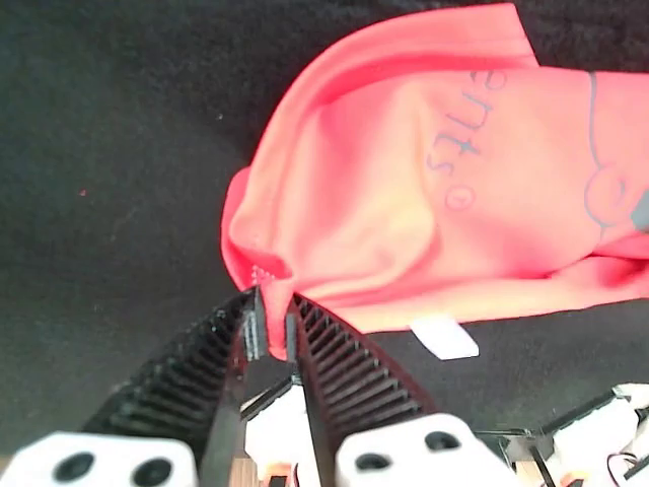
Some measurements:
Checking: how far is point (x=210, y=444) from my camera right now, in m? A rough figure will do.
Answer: Estimated at 0.08m.
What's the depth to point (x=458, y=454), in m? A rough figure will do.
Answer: It's about 0.07m away.
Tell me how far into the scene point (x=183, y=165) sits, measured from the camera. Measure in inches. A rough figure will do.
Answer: I'd say 8in.
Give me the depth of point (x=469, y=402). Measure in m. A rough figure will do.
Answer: 0.32m or so.
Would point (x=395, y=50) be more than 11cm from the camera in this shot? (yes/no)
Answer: yes
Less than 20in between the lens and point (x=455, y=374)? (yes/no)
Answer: yes
